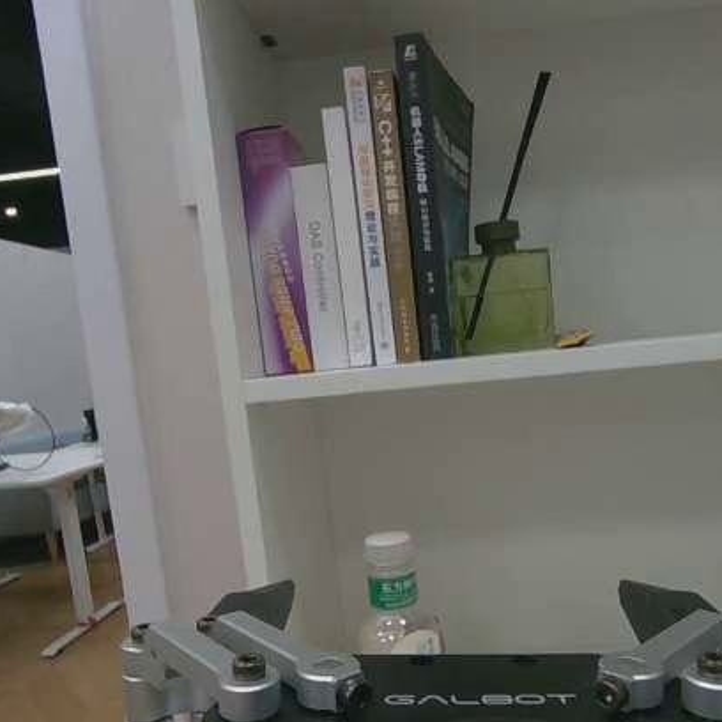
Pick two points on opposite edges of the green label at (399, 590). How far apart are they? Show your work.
True size ≈ 3.8 cm
Endpoints: (371, 593), (416, 589)
Size in pixels = √((416 − 371)² + (593 − 589)²) = 45 px
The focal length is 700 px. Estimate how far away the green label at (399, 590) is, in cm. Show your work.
Depth = focal length × true size / size in pixels = 700 × 3.8 / 45 = 59.1 cm
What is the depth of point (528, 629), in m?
0.799
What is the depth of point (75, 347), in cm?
526.6
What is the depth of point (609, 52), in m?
0.708
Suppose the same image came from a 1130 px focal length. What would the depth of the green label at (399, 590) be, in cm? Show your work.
Depth = focal length × true size / size in pixels = 1130 × 3.8 / 45 = 95.4 cm
